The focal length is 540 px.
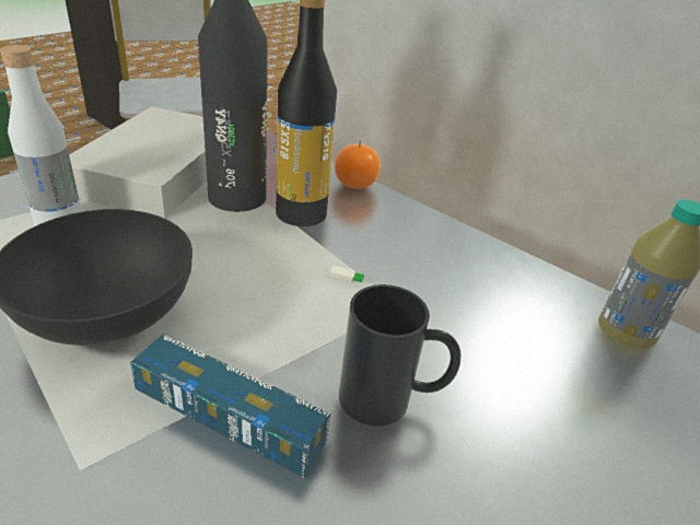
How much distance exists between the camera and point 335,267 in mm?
690

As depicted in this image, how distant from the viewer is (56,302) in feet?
1.927

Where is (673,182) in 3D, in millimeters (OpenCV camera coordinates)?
(476, -119, 830)

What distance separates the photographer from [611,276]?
0.949m

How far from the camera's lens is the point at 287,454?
450 mm

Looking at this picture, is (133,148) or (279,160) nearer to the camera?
(279,160)

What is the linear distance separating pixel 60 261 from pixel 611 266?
2.759 ft

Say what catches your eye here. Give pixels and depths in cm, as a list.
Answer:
- bottle (38,141): 62.0 cm
- mug (387,358): 45.7 cm
- box (233,403): 46.6 cm

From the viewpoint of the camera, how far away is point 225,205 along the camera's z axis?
0.784 m

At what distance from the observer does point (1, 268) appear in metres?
0.542

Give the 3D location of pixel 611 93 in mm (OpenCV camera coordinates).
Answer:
(390, -253, 835)

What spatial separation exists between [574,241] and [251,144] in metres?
0.585

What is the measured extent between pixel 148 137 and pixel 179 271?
1.123 ft

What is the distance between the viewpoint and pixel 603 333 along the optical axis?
2.139 ft

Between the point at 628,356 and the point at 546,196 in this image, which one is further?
the point at 546,196

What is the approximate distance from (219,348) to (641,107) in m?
0.692

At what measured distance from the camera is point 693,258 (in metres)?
0.570
